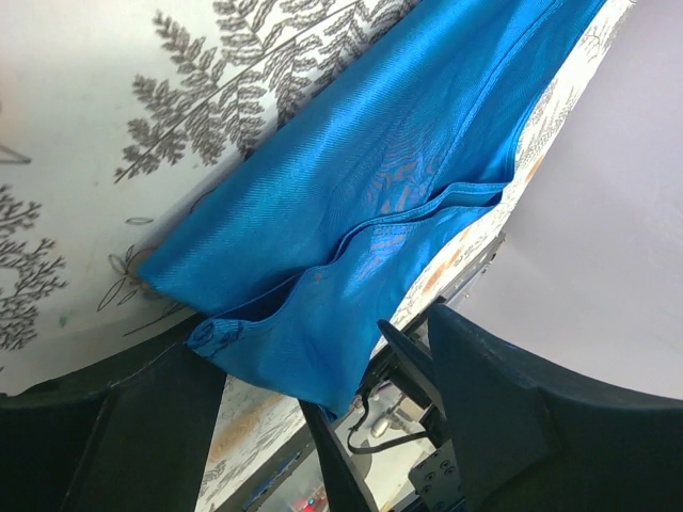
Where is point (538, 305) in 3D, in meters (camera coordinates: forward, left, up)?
(0.678, -0.334, -0.074)

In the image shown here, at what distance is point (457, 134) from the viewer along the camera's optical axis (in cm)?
21.0

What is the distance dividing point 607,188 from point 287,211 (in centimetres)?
54.8

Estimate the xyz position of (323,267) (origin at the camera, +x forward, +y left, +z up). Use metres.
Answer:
(0.169, 0.004, -0.003)

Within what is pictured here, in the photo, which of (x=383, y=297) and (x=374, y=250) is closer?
(x=374, y=250)

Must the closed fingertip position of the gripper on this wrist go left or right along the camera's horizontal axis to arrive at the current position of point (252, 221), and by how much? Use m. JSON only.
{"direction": "left", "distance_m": 0.021}

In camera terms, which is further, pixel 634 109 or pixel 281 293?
pixel 634 109

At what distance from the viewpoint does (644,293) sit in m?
0.559

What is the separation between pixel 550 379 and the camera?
79mm

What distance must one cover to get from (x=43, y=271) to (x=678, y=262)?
65.2 cm

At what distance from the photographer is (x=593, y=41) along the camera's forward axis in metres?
0.359

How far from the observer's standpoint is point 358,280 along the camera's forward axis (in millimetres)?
212

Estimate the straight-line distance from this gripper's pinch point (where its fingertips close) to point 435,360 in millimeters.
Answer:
40

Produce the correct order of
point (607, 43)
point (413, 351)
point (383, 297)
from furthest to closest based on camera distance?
point (607, 43)
point (383, 297)
point (413, 351)

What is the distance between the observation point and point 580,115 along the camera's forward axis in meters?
0.510

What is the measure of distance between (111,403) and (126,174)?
4.8 cm

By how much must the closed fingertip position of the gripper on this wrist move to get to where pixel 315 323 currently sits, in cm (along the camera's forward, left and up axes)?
(4.3, 0.7, -1.1)

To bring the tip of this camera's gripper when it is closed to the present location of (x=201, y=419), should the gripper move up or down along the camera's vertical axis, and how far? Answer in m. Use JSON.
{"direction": "down", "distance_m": 0.026}

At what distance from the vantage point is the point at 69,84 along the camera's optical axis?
0.233 feet

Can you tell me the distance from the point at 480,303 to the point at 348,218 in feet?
2.128

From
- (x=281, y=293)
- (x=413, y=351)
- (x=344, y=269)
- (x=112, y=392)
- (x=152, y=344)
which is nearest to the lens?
(x=112, y=392)

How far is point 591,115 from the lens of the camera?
1.649 ft

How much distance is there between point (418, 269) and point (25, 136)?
0.810 feet

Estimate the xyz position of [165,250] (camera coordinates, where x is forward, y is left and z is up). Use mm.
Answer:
(104, 42, 2)

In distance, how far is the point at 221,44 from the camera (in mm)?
89

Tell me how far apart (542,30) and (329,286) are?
181mm
